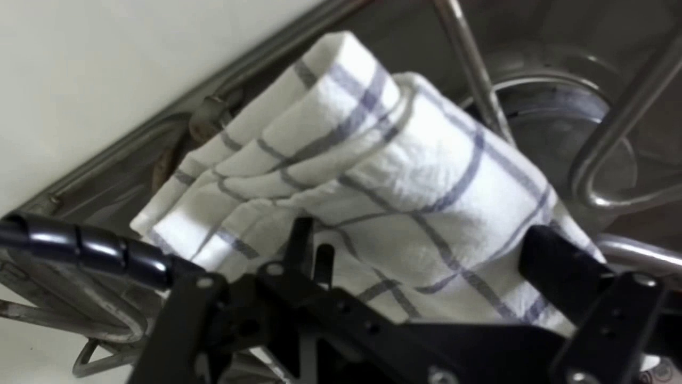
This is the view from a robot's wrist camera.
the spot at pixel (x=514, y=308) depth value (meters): 0.159
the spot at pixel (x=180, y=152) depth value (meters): 0.168
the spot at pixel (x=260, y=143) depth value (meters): 0.136
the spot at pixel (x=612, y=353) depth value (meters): 0.077
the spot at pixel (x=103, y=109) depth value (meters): 0.184
